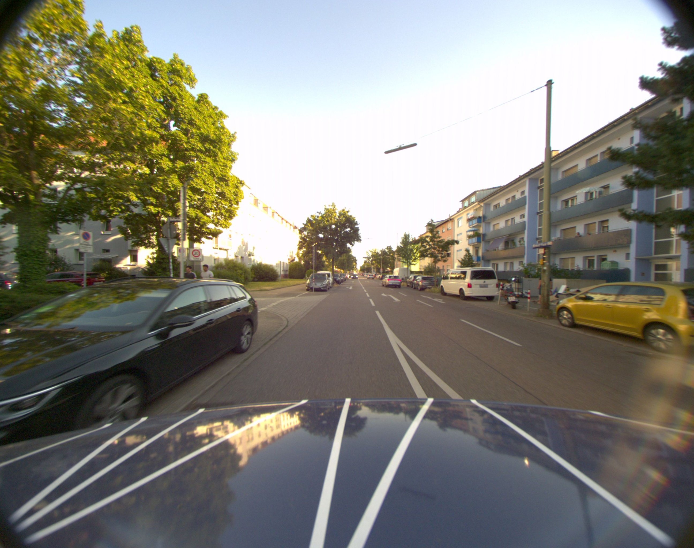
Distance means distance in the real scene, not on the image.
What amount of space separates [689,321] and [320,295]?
15.7 meters

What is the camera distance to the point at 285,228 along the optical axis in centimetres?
4967

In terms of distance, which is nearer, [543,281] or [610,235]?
[543,281]

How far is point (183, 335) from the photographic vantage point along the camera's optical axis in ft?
9.46

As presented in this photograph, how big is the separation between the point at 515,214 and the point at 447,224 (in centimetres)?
1990

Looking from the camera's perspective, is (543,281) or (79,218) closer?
(543,281)

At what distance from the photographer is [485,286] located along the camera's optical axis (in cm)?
1406

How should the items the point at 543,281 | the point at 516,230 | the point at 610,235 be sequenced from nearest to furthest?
the point at 543,281, the point at 610,235, the point at 516,230

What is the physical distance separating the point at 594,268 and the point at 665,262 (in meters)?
4.60

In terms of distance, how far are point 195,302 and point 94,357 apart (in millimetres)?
1496

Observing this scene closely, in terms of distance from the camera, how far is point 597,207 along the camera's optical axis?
18662 millimetres

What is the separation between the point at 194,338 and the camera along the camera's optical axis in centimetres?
329

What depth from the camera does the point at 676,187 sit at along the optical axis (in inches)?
265

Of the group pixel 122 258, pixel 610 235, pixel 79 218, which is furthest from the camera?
pixel 122 258

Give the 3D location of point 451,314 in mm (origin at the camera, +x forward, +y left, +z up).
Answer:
(10339, -4350, -1601)

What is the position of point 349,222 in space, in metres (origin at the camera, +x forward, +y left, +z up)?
(25.88, -0.15, 5.74)

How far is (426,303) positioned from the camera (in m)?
14.2

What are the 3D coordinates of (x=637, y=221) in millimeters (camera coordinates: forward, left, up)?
(9324, -11054, 2089)

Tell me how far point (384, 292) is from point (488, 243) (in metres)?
23.7

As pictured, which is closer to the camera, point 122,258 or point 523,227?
point 122,258

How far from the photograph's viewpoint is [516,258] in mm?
29777

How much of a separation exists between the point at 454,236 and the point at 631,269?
30213 mm

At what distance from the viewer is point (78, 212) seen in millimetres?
9911
